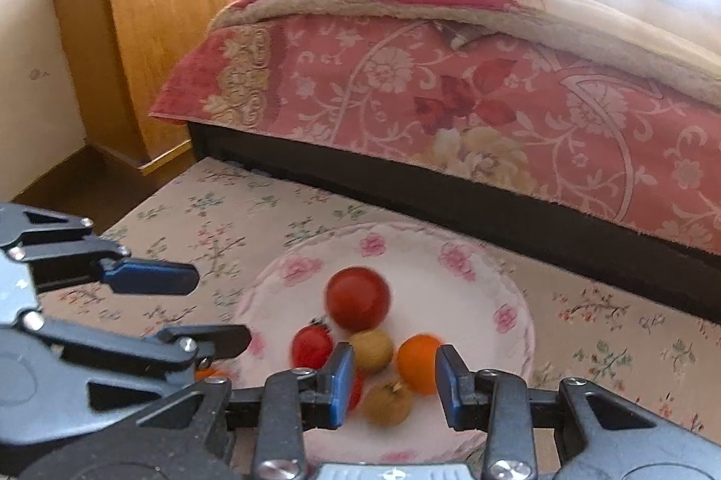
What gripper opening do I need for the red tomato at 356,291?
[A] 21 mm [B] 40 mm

[B] 40 mm

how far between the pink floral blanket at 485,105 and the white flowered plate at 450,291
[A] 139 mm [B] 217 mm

[A] 139 mm

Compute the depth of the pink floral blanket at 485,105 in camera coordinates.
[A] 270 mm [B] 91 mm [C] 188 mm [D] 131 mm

[A] 270 mm

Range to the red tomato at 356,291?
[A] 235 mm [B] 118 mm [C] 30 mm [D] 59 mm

[A] 235 mm

